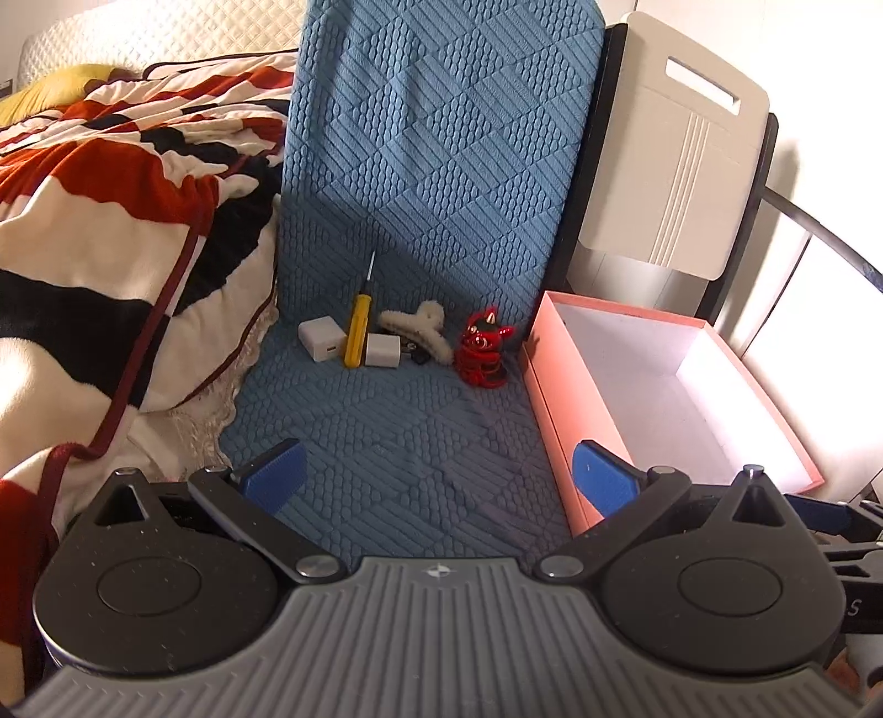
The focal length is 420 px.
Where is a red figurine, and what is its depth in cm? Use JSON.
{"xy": [482, 347], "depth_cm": 49.4}
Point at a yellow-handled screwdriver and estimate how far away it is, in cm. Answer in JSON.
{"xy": [358, 331], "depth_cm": 48.8}
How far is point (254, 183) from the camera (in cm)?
45.2
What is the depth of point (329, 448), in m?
0.40
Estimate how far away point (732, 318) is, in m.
0.62
